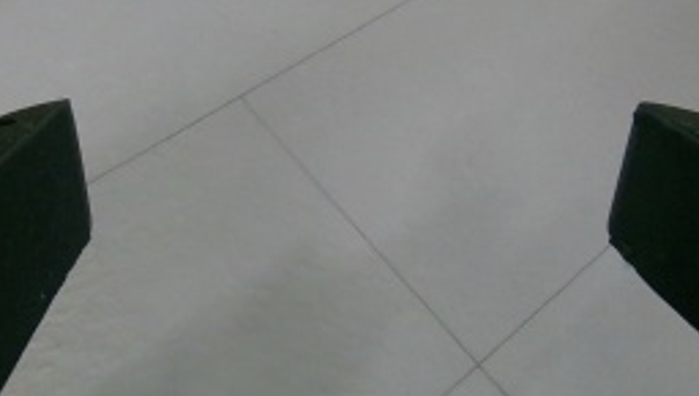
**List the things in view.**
Two dark gripper fingers and a pale grey surface crossed by thin lines are in view.

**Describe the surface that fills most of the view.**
Plain pale grey surface with thin dark lines

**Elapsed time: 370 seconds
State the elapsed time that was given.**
The elapsed time is 370 seconds.

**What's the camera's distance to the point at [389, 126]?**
~161 millimetres.

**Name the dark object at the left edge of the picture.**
A gripper finger

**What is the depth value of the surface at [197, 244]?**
~139 millimetres.

